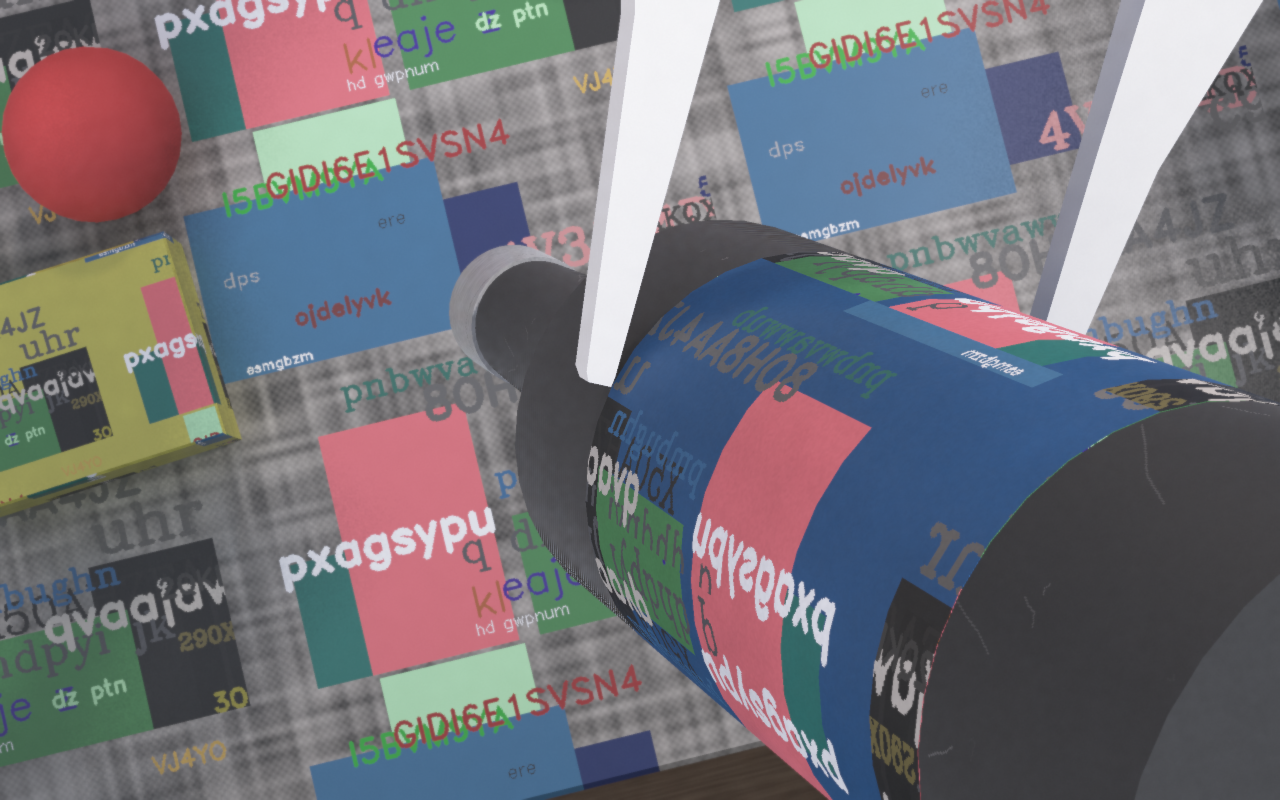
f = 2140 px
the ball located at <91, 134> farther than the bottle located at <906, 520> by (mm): 408
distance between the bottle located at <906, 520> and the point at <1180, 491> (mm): 40
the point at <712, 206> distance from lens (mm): 724
